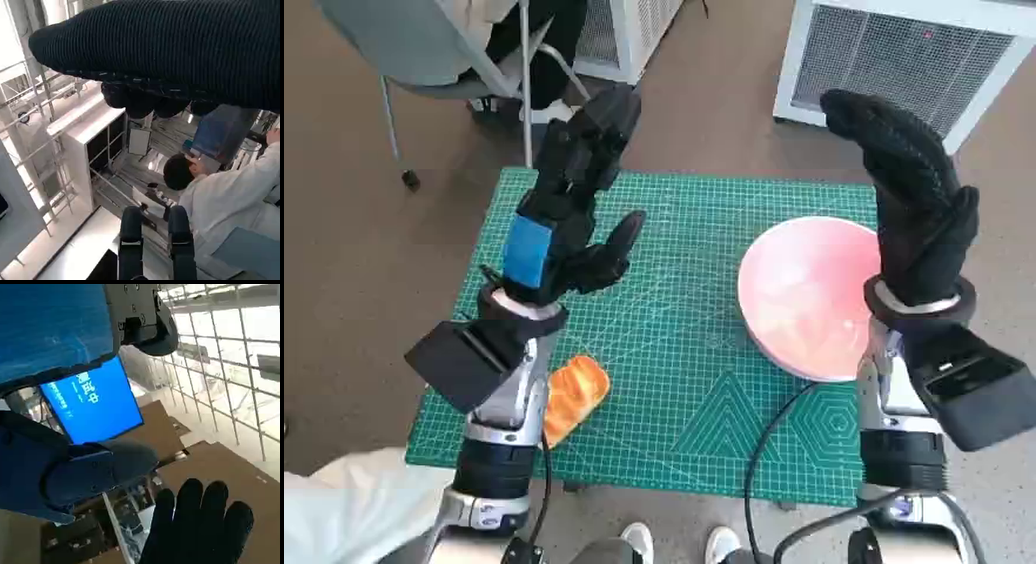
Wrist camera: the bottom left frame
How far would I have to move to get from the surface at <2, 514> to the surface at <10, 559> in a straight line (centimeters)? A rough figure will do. 42
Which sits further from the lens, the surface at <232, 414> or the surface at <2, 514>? surface at <232, 414>
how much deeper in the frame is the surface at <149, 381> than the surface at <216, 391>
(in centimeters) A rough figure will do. 99
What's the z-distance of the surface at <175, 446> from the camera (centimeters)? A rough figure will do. 444
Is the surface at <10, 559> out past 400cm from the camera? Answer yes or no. no
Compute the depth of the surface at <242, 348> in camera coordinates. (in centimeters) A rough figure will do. 407
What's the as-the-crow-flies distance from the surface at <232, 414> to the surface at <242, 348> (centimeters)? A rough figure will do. 105
